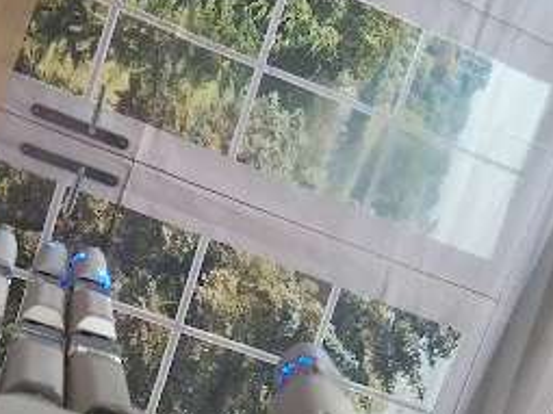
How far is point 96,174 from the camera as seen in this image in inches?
22.77

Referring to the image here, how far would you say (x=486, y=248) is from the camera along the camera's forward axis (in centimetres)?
79.8

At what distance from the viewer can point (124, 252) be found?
0.59 meters

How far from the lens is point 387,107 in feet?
2.43

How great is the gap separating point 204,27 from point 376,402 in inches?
20.63

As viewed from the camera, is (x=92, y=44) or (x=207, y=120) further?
(x=207, y=120)

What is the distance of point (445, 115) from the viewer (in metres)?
0.77

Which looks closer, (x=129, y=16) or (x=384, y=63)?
(x=129, y=16)

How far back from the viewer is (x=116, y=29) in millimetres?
597

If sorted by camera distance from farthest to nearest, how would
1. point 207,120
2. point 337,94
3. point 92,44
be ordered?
point 337,94, point 207,120, point 92,44

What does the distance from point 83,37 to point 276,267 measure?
366 mm

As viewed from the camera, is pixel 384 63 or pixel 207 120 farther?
pixel 384 63

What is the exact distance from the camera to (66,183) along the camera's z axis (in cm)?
56.2

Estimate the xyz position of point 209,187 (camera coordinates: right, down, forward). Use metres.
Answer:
(-0.089, -0.023, 0.640)

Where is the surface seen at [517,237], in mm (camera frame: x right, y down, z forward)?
(312, 48, 816)

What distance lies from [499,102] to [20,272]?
671 mm

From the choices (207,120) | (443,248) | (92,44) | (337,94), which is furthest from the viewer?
(443,248)

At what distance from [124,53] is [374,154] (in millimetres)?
351

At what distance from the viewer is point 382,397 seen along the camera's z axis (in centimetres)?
73.9

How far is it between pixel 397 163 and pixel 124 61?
1.260 ft

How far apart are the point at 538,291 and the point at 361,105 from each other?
36.0 cm

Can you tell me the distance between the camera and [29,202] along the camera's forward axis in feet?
1.77

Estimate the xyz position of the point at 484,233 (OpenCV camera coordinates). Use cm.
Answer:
(26.7, 4.1, 79.7)
